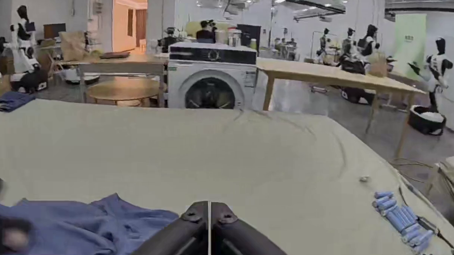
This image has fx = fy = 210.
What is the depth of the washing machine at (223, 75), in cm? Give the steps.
True size ≈ 58.4 cm
Opposite edges: (167, 74), (256, 76)
Apparent size = √((256 - 167)² + (76 - 74)²) = 89 px
Depth = focal length × true size / apparent size = 210 × 58.4 / 89 = 137.8 cm
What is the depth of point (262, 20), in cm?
712.6
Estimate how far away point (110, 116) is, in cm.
88.0
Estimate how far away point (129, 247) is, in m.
0.303
